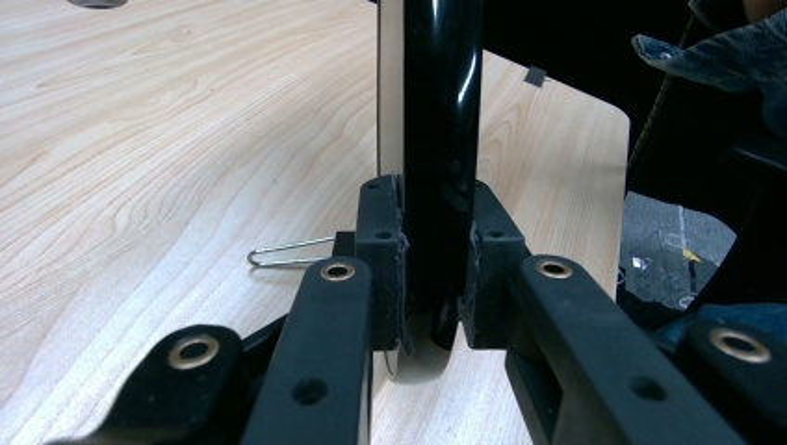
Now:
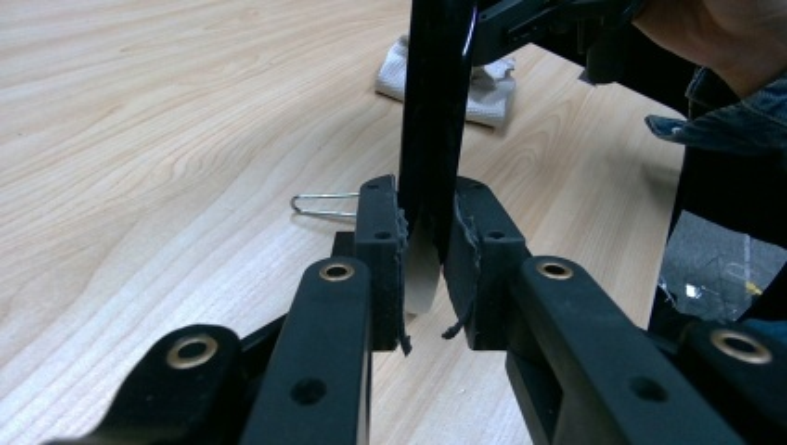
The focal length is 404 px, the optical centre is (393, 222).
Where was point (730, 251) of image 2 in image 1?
[667, 222]
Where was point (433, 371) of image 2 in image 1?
[416, 412]
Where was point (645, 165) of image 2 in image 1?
[593, 166]
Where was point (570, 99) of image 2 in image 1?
[519, 102]
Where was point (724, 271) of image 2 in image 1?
[664, 242]
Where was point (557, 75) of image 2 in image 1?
[504, 78]
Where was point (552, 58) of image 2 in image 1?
[497, 60]
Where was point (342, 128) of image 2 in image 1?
[296, 156]
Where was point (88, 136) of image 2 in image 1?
[8, 192]
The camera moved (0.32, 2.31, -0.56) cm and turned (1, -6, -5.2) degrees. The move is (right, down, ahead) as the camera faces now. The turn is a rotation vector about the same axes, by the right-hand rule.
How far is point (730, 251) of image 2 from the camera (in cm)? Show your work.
In image 1: (667, 222)
Lens distortion: small
Corrected for the turn = (667, 222) rotated by (-1, 6, 5.2) degrees = (732, 258)
Parallax in y = 258 - 251 = 7 px, too small to triangulate
Depth by eye ≈ 126.5 cm
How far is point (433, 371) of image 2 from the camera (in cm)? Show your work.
In image 1: (416, 412)
Lens distortion: small
Corrected for the turn = (416, 412) rotated by (-1, 6, 5.2) degrees = (441, 426)
Parallax in y = 426 - 371 = 55 px
Pixels from centre = 426 - 222 = 204 px
Depth = (focal length × move down - pixels from centre × move ahead) / parallax = (404 × 2.31 - 204 × (-0.56)) / 55 = (933.24 - (-114.24)) / 55 = 1047.48 / 55 = 19.0 cm
